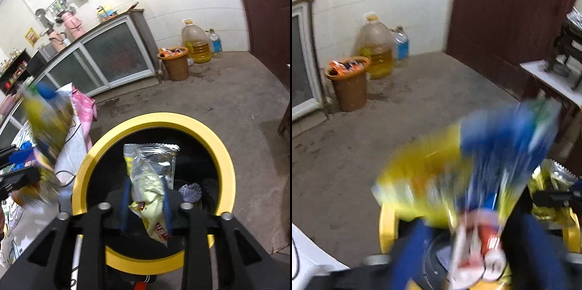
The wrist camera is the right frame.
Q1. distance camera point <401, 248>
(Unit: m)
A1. Roughly 0.088 metres.

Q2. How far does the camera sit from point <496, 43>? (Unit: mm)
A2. Roughly 1342 millimetres.

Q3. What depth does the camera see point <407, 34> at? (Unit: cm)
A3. Roughly 160.4 centimetres.

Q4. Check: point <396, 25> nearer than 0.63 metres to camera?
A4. No.

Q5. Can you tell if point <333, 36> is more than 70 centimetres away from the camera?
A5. Yes.

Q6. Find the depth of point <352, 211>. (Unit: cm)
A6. Roughly 73.6 centimetres.

